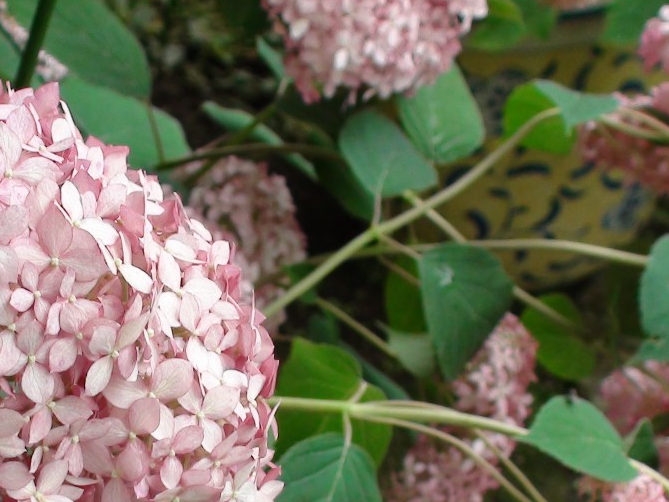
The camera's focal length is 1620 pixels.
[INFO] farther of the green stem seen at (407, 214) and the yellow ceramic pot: the yellow ceramic pot
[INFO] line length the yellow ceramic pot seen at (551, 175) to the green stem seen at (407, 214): 538 mm
